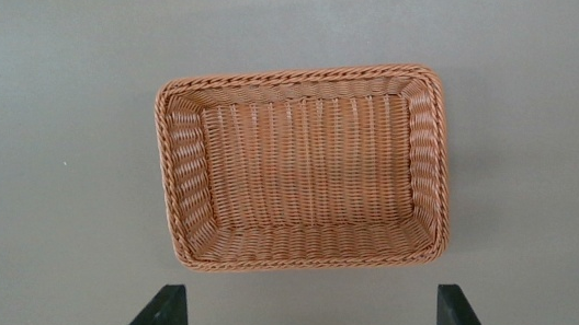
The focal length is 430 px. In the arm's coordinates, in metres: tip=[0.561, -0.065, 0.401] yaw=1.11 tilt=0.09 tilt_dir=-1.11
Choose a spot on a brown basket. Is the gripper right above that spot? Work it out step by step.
Brown basket: pixel (294, 167)
Where the gripper would land: (349, 132)
Error right in the image ≈ -0.073 m
Error up in the image ≈ -0.046 m
Image right, in the arm's axes = (cos(yaw), sin(yaw)) = (cos(1.11), sin(1.11)) = (0.445, 0.896)
Image up, in the arm's axes = (-sin(yaw), cos(yaw)) = (-0.896, 0.445)
Move = error right × image right + error up × image up = -0.073 × (0.445, 0.896) + (-0.046) × (-0.896, 0.445) = (0.009, -0.086) m
Goal = tip + move = (0.561, -0.065) + (0.009, -0.086) = (0.570, -0.151) m
Length of the move = √(0.009² + (-0.086)²) = 0.086 m
Lined up (within 0.02 m)? 0.086 ≥ 0.02, so no
